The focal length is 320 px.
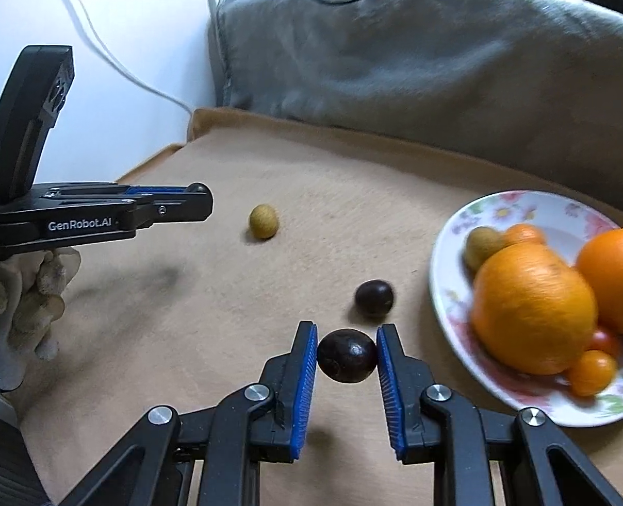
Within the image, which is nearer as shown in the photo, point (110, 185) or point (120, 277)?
point (110, 185)

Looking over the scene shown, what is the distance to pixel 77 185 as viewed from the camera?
174 mm

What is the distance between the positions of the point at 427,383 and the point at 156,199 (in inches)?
6.40

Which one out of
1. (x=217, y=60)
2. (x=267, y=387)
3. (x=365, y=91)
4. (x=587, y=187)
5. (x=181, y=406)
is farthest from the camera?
(x=217, y=60)

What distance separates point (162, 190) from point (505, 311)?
0.209m

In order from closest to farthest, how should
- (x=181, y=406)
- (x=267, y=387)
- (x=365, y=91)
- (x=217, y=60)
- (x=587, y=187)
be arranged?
(x=267, y=387)
(x=181, y=406)
(x=587, y=187)
(x=365, y=91)
(x=217, y=60)

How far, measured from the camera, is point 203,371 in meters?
0.180

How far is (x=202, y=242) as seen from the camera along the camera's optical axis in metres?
0.270

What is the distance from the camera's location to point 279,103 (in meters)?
0.388

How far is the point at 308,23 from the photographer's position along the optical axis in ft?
0.915

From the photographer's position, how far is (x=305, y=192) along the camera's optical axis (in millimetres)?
292

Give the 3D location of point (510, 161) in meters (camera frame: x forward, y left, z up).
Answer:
(0.231, -0.172, 0.081)

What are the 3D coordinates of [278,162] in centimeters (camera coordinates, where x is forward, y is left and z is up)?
(34.2, 3.8, 10.0)

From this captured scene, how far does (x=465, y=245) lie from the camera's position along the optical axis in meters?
0.180

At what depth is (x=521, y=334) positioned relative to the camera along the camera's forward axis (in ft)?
0.362

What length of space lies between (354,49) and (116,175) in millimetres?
347

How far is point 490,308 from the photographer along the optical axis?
0.126m

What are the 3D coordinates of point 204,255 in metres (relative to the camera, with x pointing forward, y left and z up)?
(0.258, 0.090, -0.002)

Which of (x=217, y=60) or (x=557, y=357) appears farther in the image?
(x=217, y=60)

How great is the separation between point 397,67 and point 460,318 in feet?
0.743

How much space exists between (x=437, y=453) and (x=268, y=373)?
0.054m

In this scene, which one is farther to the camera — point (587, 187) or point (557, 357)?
point (587, 187)

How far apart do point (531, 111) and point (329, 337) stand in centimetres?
23.2
